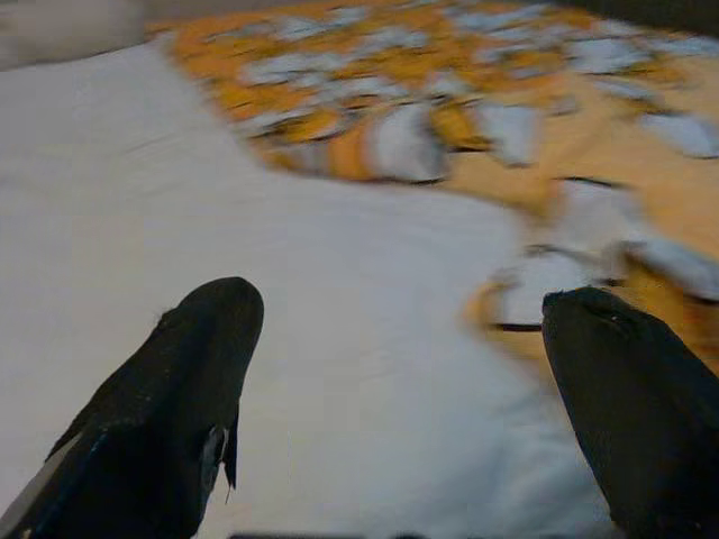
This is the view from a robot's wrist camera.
### The spot at pixel (697, 483) — depth (cm)?
6.0 centimetres

### how far away is the spot at pixel (402, 272) from the camera in this shot
(in cm)
41.3 centimetres

### How far away does the spot at pixel (81, 319) sit from the point where this was shot (cm)?
38.5 centimetres

### As seen in the photo, which lies farther from the camera: the spot at pixel (624, 436) or the spot at pixel (487, 293)?
the spot at pixel (487, 293)

### Find how much deeper the spot at pixel (315, 125) is than the spot at pixel (80, 258) in this image. (in cm)
14.9 centimetres

